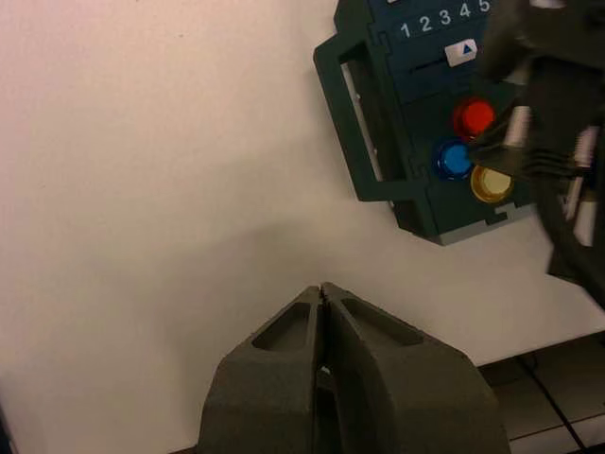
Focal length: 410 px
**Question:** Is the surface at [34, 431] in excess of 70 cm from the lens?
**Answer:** no

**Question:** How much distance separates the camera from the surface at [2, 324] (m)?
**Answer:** It's about 0.40 m away.

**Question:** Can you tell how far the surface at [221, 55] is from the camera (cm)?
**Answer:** 38 cm, roughly.

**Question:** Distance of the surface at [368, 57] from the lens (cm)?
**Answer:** The camera is 30 cm from the surface at [368, 57].

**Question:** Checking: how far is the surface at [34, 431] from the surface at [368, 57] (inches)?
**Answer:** I get 19 in.

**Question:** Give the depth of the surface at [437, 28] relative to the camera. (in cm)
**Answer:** 30 cm or so.

